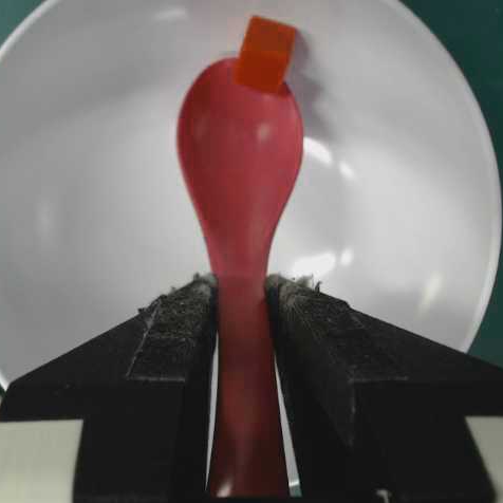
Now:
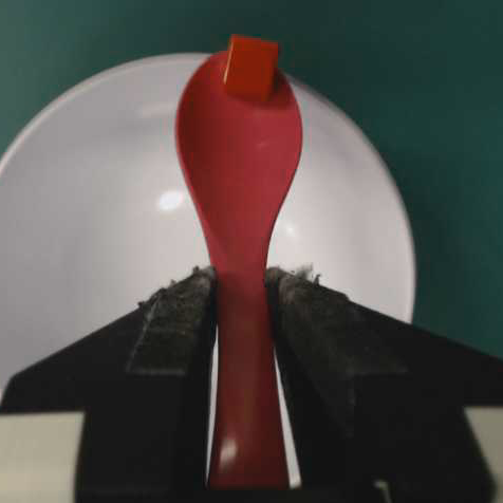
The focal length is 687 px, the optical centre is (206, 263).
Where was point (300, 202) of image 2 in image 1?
[353, 117]
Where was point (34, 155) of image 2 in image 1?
[18, 65]
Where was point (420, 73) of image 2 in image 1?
out of view
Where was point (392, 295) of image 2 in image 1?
[465, 240]
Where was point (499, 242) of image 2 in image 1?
out of view
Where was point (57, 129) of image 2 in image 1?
[46, 30]
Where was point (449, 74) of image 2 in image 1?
out of view
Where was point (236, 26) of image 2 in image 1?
out of view
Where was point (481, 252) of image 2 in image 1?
out of view
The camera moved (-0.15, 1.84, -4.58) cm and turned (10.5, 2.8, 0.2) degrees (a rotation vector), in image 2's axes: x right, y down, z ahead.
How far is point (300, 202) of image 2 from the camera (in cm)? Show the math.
In image 1: (353, 117)
Lens distortion: small
Without the rotation = (353, 117) rotated by (-10.5, -2.8, -0.2) degrees = (315, 245)
Parallax in y = 245 − 202 = 43 px
Pixels from centre = 245 − 263 = -18 px
Depth = (focal length × move down − pixels from centre × move ahead) ÷ parallax = (687 × 1.84 − (-18) × (-4.58)) ÷ 43 = (1264.08 − 82.44) ÷ 43 = 1181.64 ÷ 43 = 27.5 cm
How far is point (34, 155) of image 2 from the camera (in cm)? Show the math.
In image 1: (18, 65)
Lens distortion: small
Without the rotation = (18, 65) rotated by (-10.5, -2.8, -0.2) degrees = (-12, 195)
Parallax in x = -12 − 34 = -46 px
Pixels from centre = -12 − 206 = -218 px
Depth = (focal length × move right − pixels from centre × move ahead) ÷ parallax = (687 × (-0.15) − (-218) × (-4.58)) ÷ (-46) = (-103.05 − 998.44) ÷ (-46) = -1101.49 ÷ (-46) = 23.9 cm
